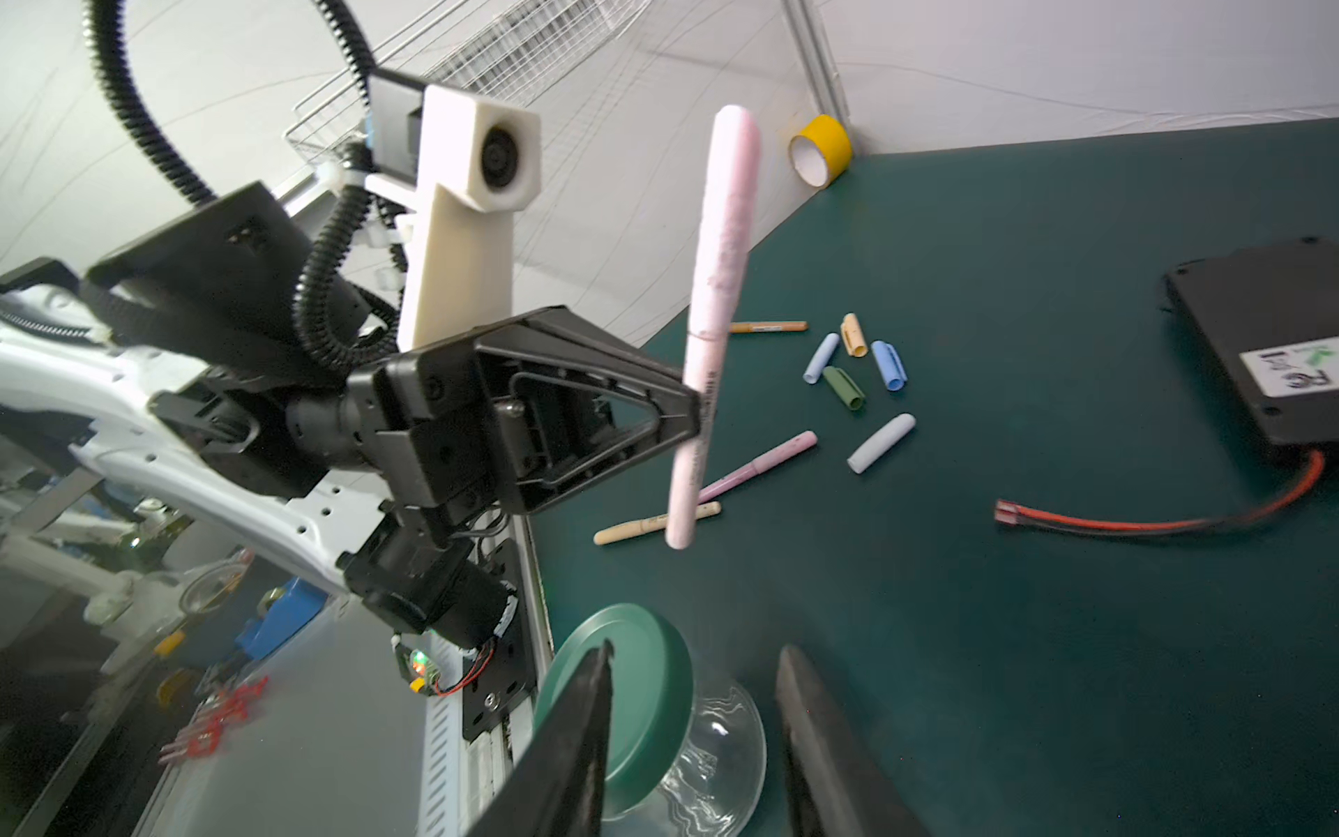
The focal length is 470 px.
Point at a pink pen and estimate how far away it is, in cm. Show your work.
Position in the image: (714, 290)
Opposite edges: (684, 547), (741, 107)
Span in pixels = √((741 - 684)² + (547 - 107)²) = 444 px
True span ≈ 13.7 cm
Depth = focal length × true span / span in pixels = 470 × 13.7 / 444 = 14.5 cm
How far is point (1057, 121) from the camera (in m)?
0.524
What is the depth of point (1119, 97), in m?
0.467
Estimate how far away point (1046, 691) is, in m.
0.227
